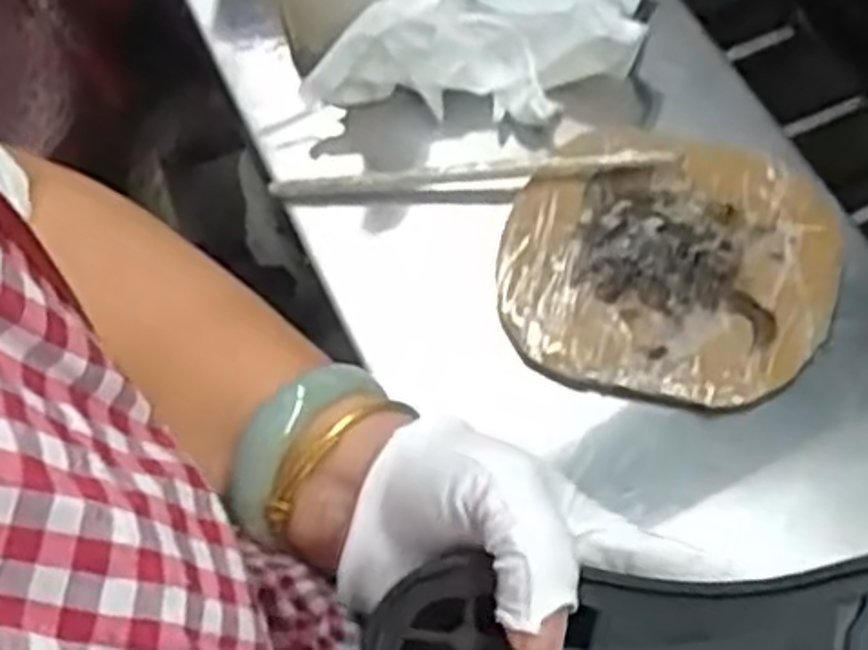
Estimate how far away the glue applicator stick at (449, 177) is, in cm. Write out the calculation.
Endpoints: (271, 193), (677, 161)
Actual size ≈ 19.7 cm
Size in pixels = √((677 - 271)² + (193 - 161)²) = 407 px
Focal length ≈ 1100 px
Distance from the camera = focal length · actual size / size in pixels = 1100 · 19.7 / 407 = 53.2 cm
